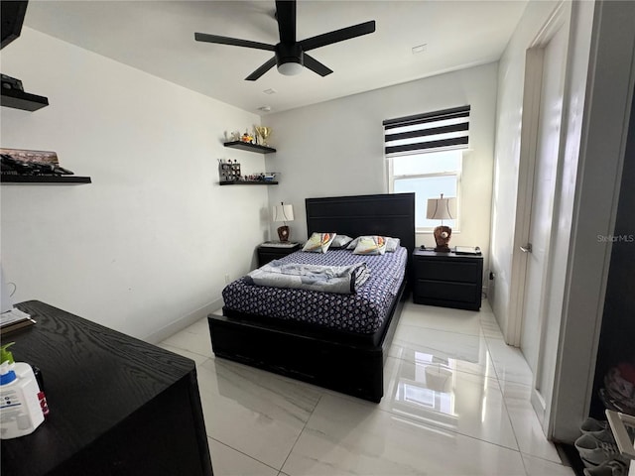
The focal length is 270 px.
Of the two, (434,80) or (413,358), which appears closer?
(413,358)

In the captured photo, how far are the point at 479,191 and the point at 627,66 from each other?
83.2 inches

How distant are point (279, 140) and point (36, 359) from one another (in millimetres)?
3745

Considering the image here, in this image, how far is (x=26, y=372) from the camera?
22.8 inches

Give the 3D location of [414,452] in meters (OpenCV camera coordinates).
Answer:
(0.51, 1.14, 1.43)

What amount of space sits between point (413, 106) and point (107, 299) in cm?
374

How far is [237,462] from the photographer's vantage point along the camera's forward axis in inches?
57.0

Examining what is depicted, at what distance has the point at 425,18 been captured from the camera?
2004 mm

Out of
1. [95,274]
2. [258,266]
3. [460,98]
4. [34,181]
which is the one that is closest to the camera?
[34,181]

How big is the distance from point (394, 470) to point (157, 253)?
2583mm

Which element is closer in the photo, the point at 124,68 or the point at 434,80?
the point at 124,68

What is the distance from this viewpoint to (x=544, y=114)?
1869mm

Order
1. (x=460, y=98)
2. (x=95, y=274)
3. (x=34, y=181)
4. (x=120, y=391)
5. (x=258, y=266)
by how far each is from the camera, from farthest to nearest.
1. (x=258, y=266)
2. (x=460, y=98)
3. (x=95, y=274)
4. (x=34, y=181)
5. (x=120, y=391)

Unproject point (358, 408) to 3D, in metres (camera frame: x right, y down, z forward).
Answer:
(0.27, 1.11, 1.75)

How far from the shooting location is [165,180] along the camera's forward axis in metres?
2.74

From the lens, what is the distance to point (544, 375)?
1.56m

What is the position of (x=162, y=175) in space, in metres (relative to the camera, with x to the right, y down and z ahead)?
(-1.56, -0.63, 2.71)

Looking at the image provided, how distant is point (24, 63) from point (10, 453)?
8.06ft

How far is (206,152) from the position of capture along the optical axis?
320 cm

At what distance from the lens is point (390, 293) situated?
7.20 feet

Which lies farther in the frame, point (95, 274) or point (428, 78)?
point (428, 78)

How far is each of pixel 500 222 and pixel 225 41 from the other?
110 inches

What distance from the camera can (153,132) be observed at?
8.55 feet
